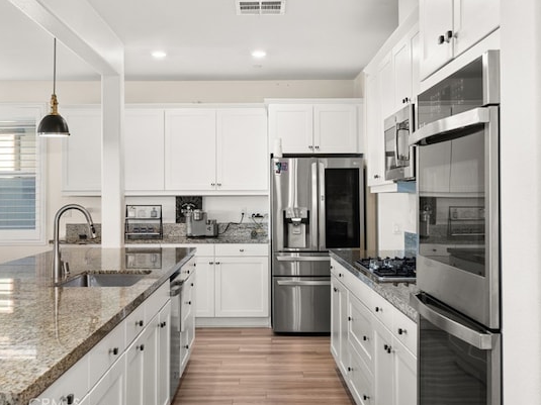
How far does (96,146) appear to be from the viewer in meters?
5.47

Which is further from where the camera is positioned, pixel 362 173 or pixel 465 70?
pixel 362 173

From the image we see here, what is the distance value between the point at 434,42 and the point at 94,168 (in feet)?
14.6

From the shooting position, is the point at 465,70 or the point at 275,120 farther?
the point at 275,120

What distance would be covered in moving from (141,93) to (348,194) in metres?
2.76

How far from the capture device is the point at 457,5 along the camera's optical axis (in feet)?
5.38

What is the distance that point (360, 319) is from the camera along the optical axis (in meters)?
2.96

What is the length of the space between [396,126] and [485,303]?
1664 millimetres

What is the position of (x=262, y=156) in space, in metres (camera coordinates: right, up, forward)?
(-0.09, 0.52, 5.50)

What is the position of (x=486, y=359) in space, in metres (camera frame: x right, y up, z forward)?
(0.60, -0.43, 1.38)

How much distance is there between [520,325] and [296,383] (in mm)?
2693

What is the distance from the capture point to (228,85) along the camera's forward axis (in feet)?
19.2

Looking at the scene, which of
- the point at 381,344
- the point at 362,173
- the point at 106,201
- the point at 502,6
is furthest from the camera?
the point at 362,173

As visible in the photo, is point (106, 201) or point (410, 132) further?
point (106, 201)

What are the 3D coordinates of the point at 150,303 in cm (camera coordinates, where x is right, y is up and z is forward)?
(-57, -48, 232)

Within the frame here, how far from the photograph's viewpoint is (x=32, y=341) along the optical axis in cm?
137

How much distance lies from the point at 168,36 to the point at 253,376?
2905 millimetres

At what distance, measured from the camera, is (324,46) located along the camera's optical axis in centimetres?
458

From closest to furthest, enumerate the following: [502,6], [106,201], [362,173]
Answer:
1. [502,6]
2. [106,201]
3. [362,173]

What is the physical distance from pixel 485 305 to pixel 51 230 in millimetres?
5435

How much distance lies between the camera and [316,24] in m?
3.97

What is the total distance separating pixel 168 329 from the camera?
113 inches

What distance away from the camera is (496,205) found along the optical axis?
1329 mm
